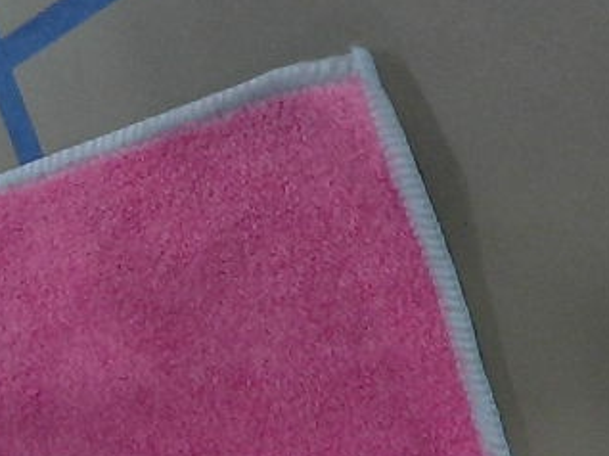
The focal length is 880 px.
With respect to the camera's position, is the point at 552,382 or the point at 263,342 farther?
the point at 263,342

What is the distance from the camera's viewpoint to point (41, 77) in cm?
26.7

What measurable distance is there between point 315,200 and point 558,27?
74 mm

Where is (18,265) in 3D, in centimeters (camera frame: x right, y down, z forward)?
(-9.0, 1.2, 27.7)

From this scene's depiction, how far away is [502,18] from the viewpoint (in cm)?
20.7

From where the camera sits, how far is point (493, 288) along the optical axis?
0.217 m

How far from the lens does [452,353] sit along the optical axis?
0.722ft

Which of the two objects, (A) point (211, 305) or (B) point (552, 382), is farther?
(A) point (211, 305)

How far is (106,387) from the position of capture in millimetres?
266

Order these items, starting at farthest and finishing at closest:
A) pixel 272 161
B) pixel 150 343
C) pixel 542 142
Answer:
pixel 150 343 > pixel 272 161 > pixel 542 142

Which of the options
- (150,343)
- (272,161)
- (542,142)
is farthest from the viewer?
(150,343)

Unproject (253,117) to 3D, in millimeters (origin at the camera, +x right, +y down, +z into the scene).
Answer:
(-14, -30, 235)

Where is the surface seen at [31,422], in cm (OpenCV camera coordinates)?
(-8.6, 6.1, 28.2)

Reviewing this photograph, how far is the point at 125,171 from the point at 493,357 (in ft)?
0.376

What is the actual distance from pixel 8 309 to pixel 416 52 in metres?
0.154

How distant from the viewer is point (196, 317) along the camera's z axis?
25.1cm

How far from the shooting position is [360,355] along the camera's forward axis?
23.1 centimetres

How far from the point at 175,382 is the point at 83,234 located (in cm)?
5.2

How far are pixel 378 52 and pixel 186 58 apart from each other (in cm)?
5.7

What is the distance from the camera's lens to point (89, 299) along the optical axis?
0.266m

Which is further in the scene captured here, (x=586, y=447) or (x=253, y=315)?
(x=253, y=315)

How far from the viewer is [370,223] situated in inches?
8.87

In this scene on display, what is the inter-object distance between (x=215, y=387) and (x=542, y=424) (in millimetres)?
89
